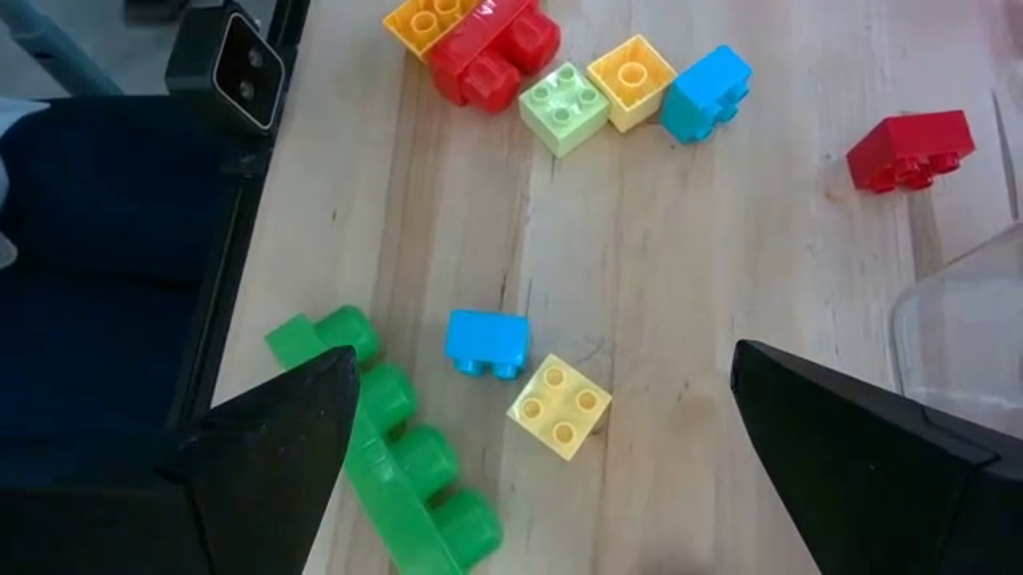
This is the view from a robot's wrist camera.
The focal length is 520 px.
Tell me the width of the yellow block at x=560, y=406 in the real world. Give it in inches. 1.2
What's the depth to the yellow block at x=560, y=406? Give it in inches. 8.3
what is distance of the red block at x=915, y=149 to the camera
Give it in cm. 21.5
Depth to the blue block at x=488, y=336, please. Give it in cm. 21.0
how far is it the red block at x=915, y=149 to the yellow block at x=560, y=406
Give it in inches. 7.2
